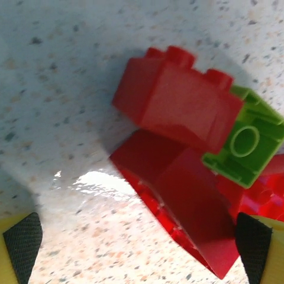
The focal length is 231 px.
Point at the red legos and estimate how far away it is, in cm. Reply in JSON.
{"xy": [176, 106], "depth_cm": 6.5}
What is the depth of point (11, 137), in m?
0.084
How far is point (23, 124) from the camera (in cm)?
8.3
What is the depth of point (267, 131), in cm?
9.2
